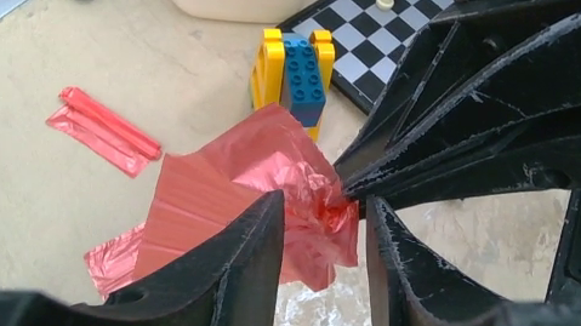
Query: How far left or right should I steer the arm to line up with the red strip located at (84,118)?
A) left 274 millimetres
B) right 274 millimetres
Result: A) left 274 millimetres
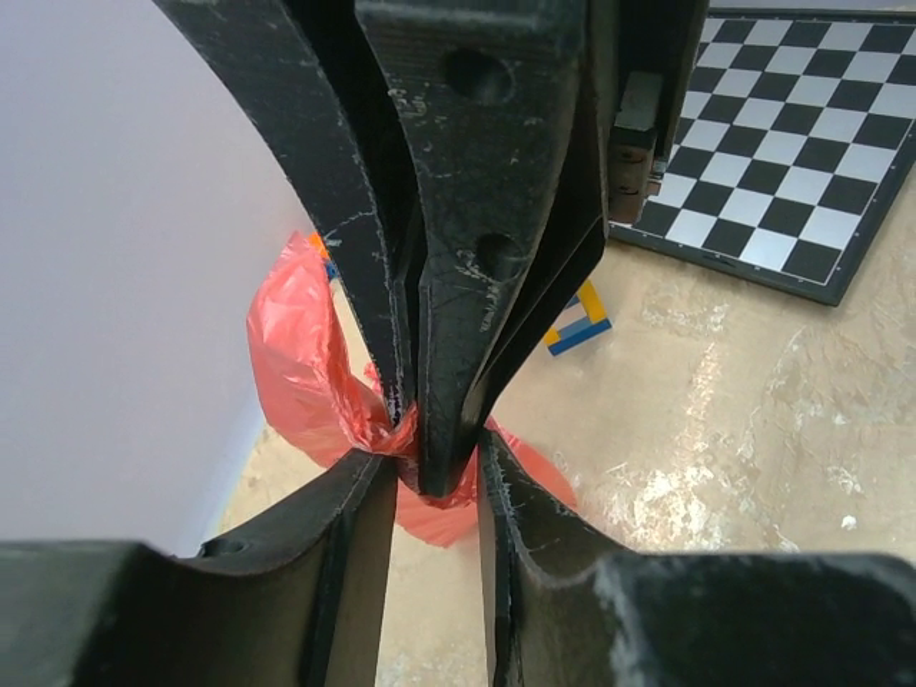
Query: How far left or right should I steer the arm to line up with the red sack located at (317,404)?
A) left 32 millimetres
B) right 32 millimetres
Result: A) left 32 millimetres
